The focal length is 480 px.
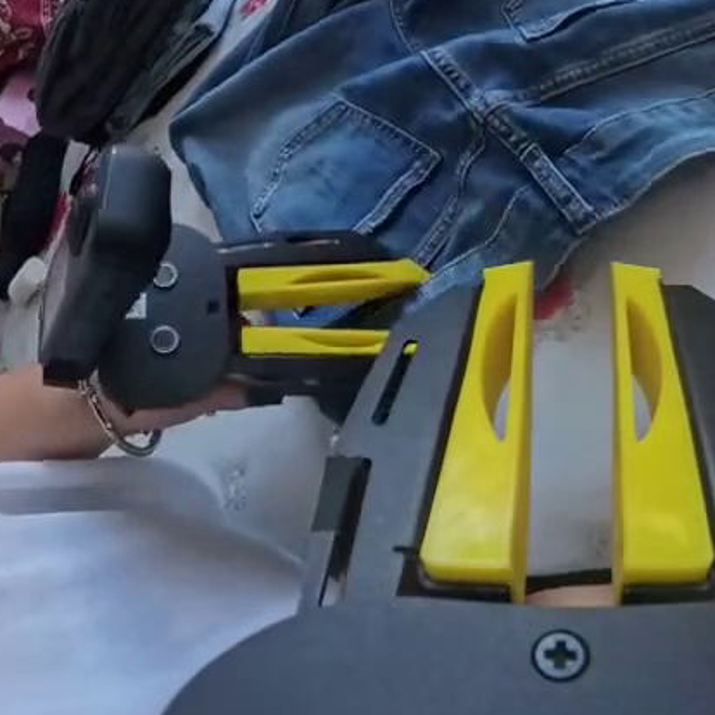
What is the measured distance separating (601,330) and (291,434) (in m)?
0.249

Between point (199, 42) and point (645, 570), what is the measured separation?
81.9 cm

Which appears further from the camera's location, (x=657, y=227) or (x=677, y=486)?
(x=657, y=227)

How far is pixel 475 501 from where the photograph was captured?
2.79 inches

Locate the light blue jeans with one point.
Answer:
[522,42]

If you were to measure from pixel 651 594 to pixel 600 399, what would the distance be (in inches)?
8.50

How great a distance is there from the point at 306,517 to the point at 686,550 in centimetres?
33.6

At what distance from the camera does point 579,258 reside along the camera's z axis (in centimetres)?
26.5

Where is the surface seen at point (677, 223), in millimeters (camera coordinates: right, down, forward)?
(181, -76, 226)

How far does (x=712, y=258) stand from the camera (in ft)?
0.693

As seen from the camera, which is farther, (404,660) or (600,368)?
(600,368)

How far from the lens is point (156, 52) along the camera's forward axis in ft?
2.220

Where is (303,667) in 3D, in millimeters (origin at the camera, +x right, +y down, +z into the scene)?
(-9, 38, 55)

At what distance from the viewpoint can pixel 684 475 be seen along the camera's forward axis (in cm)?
6.1

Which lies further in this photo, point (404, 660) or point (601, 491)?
point (601, 491)

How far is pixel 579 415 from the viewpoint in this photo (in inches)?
10.03

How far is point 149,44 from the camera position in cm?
65.2

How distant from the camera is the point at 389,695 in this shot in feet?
0.164
